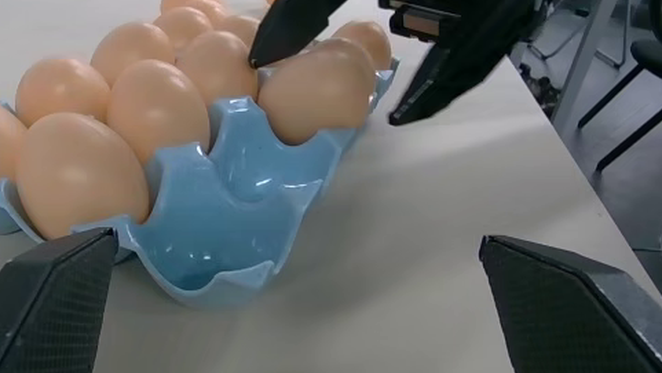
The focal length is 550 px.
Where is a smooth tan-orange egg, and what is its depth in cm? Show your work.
Position in the image: (157, 109)
Edges: (108, 119), (203, 99)
Size in the image = √((203 − 108)² + (119 − 99)²) = 97 px
Actual size ≈ 3.4 cm
Depth = focal length × actual size / size in the image = 550 × 3.4 / 97 = 19.3 cm
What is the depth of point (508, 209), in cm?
23.8
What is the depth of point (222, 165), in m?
0.196
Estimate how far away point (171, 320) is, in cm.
16.8
